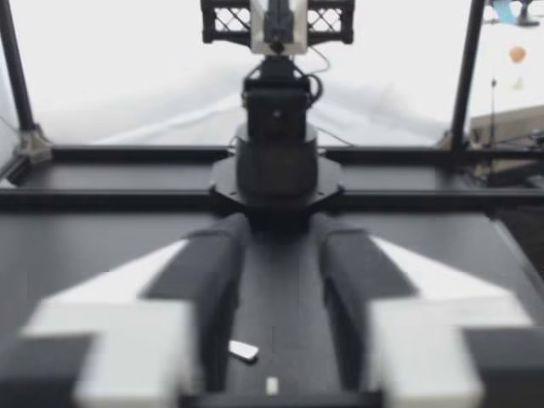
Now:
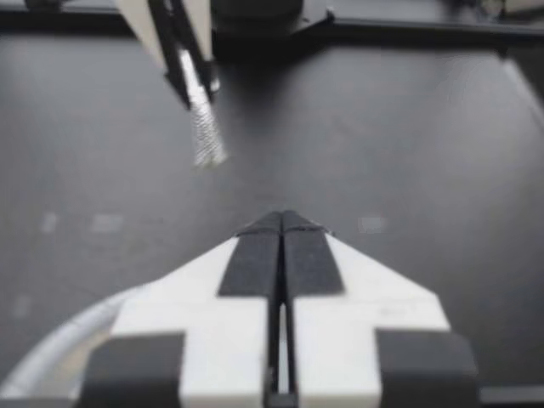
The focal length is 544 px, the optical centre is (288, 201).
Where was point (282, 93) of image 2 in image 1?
[304, 255]
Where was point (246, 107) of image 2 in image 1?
[274, 267]
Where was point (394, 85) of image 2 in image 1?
[399, 244]
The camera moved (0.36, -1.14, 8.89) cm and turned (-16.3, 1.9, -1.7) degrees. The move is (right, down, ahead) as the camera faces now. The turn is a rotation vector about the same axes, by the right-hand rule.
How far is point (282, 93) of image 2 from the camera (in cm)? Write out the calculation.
Same point in image 1: (304, 255)
Lens distortion: small
Without the rotation = (304, 255) rotated by (16.3, -1.9, 1.7) degrees = (287, 99)
Parallax in y = 99 − 93 = 6 px, too small to triangulate
Estimated depth ≈ 53.7 cm
